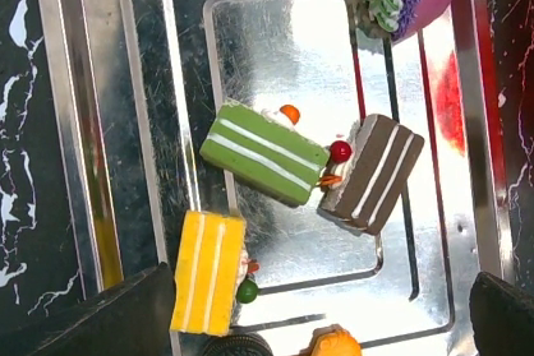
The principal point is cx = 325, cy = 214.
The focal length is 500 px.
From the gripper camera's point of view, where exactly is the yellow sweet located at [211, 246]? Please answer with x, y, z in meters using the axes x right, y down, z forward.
(-0.059, 0.016, 0.260)

